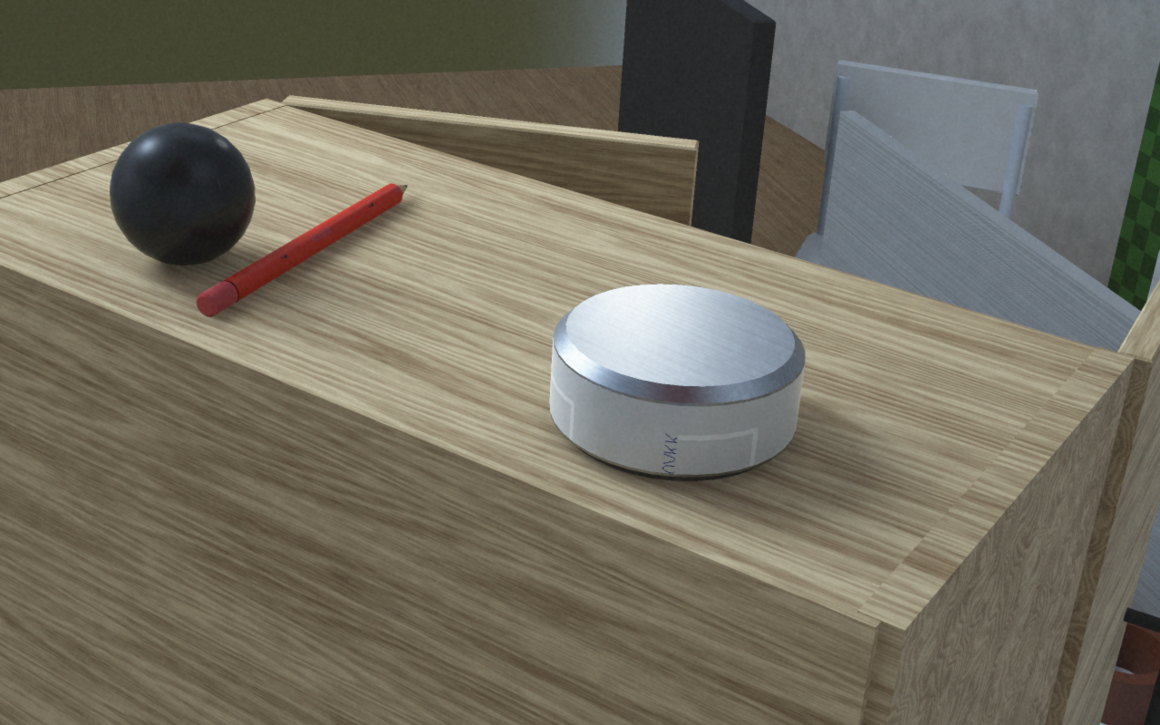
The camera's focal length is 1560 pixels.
<question>What's the straight distance from the ball at <182, 194> over to the can at <676, 381>? Tell me briefly.</question>
<answer>approx 0.223 metres</answer>
<question>Camera-to-pen at <297, 250> range? Tell me briefly.</question>
<answer>Its depth is about 0.634 metres.</answer>
<question>I want to know how far the ball at <182, 194> is from the camera. Tell me briefly.</question>
<answer>Roughly 0.599 metres.</answer>
<question>What's the range from the camera to the can at <676, 381>? Tell me briefly.</question>
<answer>I'd estimate 0.492 metres.</answer>
<question>Estimate the distance that separates the spot at <813, 435> and the pen at <297, 250>. Tell me briefly.</question>
<answer>Straight line: 0.229 metres.</answer>
<question>I'm wondering how far the spot at <612, 662> is from the spot at <400, 92>. Tell me briefly.</question>
<answer>Close to 5.332 metres.</answer>
